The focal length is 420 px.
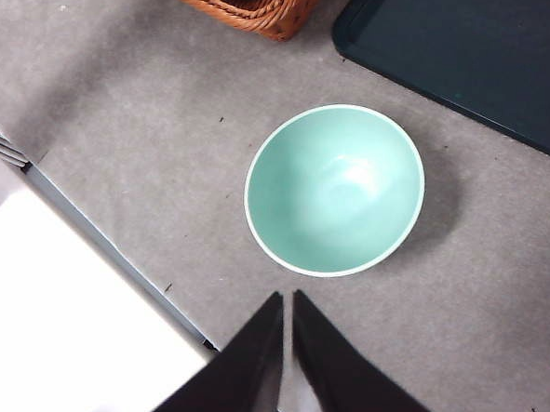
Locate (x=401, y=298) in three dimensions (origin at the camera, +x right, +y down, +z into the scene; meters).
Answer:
(0.089, 0.065, 0.292)

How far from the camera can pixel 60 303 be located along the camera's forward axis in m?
0.394

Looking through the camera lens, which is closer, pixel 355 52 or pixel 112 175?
pixel 355 52

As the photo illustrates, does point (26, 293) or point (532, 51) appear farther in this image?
point (26, 293)

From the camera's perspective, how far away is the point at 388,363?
28.3 cm

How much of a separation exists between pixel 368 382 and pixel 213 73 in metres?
0.381

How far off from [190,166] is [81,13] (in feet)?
0.905

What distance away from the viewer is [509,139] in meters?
0.297

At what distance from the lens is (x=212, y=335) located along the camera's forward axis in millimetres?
333

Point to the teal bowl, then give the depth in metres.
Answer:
(334, 189), 0.331 metres

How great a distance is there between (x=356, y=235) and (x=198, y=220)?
0.461 feet

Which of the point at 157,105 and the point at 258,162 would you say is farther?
the point at 157,105

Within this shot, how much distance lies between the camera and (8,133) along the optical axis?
490 mm

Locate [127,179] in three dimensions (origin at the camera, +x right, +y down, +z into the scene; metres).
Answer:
(-0.143, -0.025, 0.409)

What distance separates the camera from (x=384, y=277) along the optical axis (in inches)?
11.85

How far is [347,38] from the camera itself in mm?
363

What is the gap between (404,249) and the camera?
0.991 feet

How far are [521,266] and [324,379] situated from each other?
0.813ft
